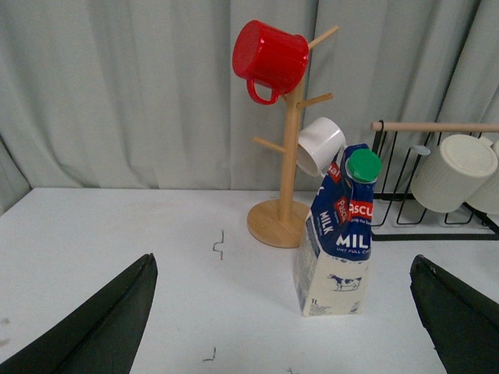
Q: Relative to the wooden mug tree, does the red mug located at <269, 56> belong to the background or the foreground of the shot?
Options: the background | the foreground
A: the foreground
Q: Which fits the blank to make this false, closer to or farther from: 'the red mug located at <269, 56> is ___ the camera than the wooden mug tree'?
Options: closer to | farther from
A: farther from
